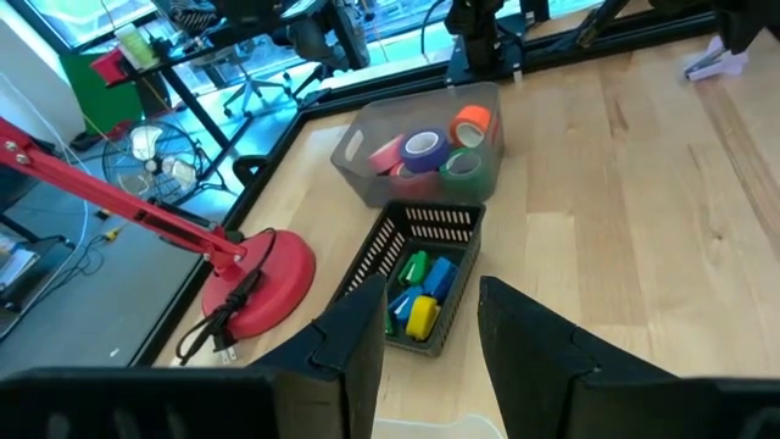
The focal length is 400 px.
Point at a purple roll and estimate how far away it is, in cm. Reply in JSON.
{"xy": [427, 148], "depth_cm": 48.8}
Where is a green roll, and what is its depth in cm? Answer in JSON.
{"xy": [467, 172], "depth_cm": 46.8}
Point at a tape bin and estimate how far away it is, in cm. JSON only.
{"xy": [388, 117], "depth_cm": 57.2}
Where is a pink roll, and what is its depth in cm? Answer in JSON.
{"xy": [385, 157], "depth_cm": 52.7}
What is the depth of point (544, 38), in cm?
63.1
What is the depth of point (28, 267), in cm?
278.0
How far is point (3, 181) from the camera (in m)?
3.273
